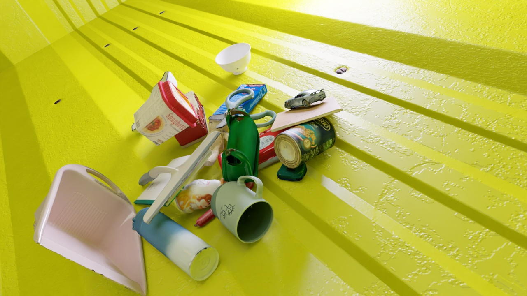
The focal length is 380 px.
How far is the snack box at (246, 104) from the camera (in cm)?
102.2
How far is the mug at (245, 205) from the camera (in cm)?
70.4
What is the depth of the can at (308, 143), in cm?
76.3
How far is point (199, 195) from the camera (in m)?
0.760
